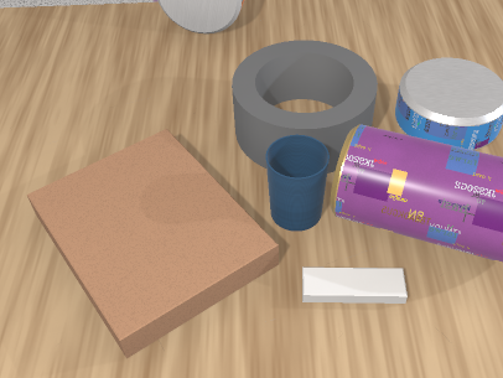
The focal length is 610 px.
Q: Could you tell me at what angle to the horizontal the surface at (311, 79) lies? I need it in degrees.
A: 90 deg
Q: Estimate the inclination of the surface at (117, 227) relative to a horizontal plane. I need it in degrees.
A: 0 deg
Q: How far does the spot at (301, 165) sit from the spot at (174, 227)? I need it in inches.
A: 4 inches
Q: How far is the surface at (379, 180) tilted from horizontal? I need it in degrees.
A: 46 deg
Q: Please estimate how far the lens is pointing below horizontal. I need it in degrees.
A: 47 deg
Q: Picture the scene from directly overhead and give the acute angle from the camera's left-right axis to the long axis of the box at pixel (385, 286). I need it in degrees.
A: 2 deg
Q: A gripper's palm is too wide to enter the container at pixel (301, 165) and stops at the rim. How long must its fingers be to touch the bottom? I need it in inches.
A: 2 inches
